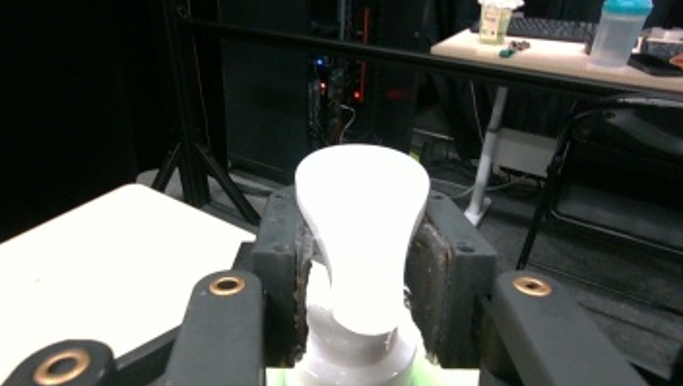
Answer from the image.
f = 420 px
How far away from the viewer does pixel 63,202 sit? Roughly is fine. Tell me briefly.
Seen from the camera, pixel 63,202 lies at a depth of 1.4 meters.
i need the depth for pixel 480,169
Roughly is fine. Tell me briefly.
From the lens, pixel 480,169 is about 1.7 meters away.
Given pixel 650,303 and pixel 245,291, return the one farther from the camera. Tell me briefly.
Of pixel 650,303 and pixel 245,291, the one sitting further away is pixel 650,303.
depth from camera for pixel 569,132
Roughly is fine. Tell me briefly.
In camera coordinates, pixel 569,132 has a depth of 1.0 meters.
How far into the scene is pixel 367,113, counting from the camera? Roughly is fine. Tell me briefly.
From the lens, pixel 367,113 is about 2.2 meters away.
